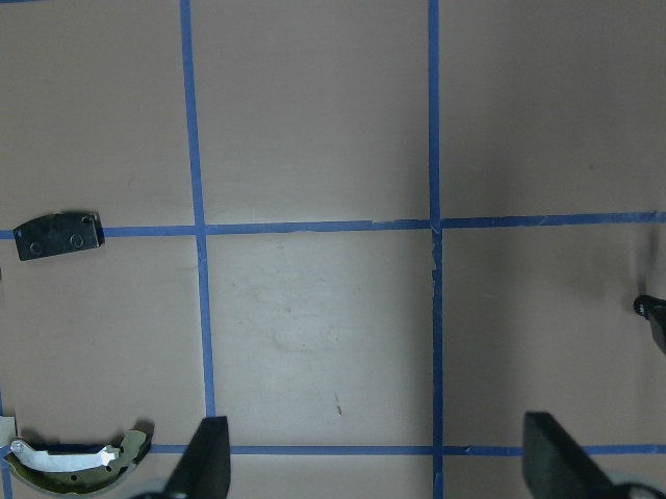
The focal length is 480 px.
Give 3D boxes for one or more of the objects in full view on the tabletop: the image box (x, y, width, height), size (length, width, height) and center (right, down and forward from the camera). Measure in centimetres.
- curved metal brake shoe: [4, 429, 147, 67]; [15.9, 6.7, 2.5]; [-27.0, 23.0, 52.0] cm

